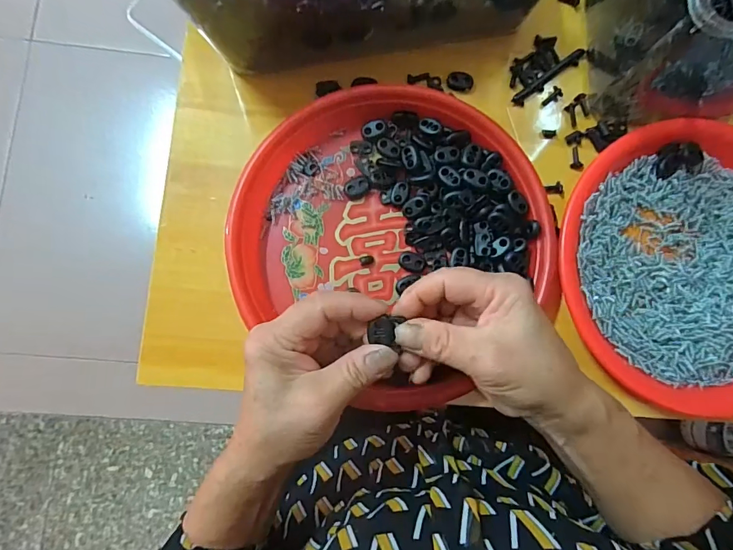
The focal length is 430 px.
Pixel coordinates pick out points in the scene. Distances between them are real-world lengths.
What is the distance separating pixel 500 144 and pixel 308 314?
204 mm

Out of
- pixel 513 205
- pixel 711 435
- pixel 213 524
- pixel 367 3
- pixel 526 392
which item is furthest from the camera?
pixel 711 435

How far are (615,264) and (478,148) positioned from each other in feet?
0.47

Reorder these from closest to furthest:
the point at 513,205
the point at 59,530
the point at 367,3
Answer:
the point at 367,3 < the point at 513,205 < the point at 59,530

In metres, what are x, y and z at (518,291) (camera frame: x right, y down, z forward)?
(0.085, 0.009, 0.236)

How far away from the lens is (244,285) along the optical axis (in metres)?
0.32

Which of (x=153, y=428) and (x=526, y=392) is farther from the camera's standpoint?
(x=153, y=428)

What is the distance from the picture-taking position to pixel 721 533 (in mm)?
244

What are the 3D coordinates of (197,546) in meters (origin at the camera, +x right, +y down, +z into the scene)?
(-0.095, 0.153, 0.250)

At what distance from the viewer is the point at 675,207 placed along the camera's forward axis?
13.41 inches

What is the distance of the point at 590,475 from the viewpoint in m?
0.26

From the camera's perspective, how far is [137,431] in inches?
32.69

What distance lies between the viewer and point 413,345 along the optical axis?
0.24 m

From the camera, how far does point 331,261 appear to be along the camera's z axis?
13.40 inches

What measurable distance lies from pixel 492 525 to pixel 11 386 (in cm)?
106.7

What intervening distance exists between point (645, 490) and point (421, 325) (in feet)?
0.56

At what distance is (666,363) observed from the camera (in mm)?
320

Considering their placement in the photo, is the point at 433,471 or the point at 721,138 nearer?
the point at 433,471

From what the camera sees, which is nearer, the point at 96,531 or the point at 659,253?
the point at 659,253

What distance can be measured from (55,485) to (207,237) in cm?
76.1

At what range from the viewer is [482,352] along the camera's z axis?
226 millimetres

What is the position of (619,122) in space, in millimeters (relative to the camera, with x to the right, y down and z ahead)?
(217, -131, 355)

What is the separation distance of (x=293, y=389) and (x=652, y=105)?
0.36 meters
